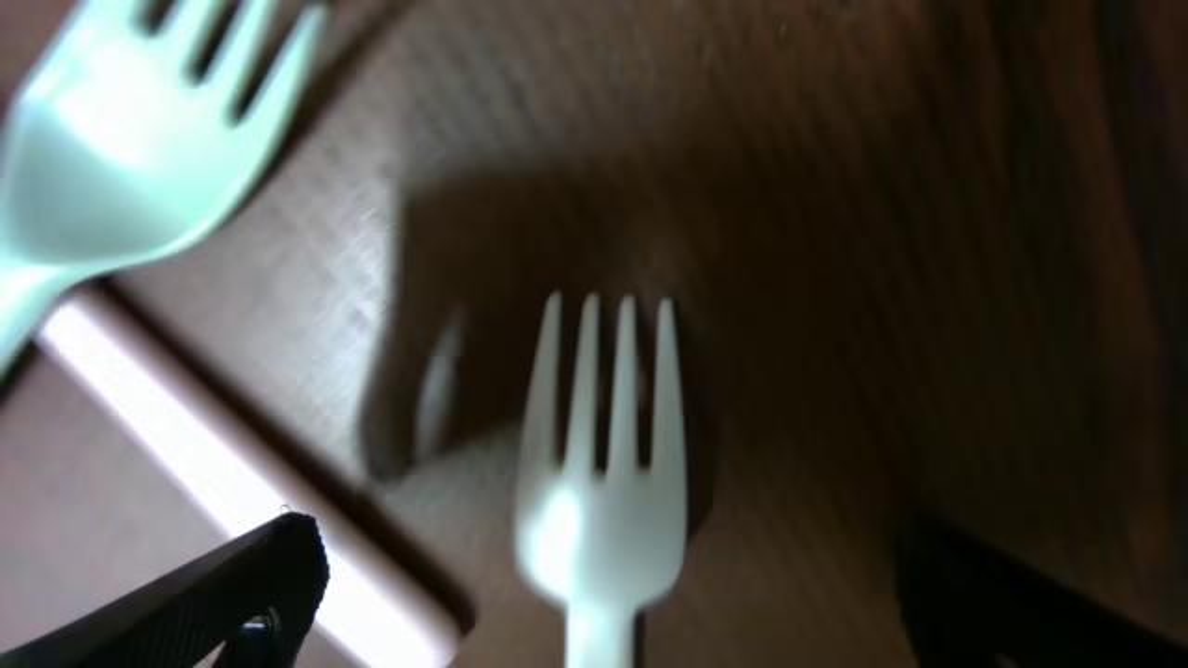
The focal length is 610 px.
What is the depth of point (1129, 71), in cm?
6.8
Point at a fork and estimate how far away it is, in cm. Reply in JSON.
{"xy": [600, 518], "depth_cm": 9.2}
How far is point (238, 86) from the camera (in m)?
0.073
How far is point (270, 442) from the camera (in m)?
0.102
